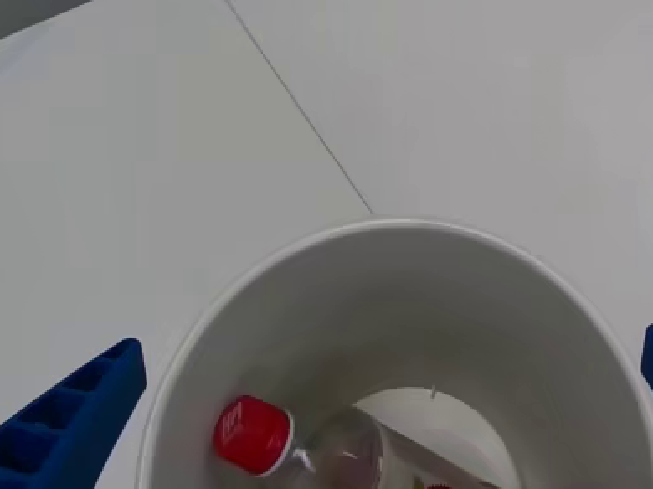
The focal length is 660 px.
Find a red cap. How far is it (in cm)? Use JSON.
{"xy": [258, 437], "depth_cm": 30.6}
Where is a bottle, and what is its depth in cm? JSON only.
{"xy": [355, 486], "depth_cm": 30.1}
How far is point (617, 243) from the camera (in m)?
0.534
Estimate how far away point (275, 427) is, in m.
0.312
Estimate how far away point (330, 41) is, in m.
0.668
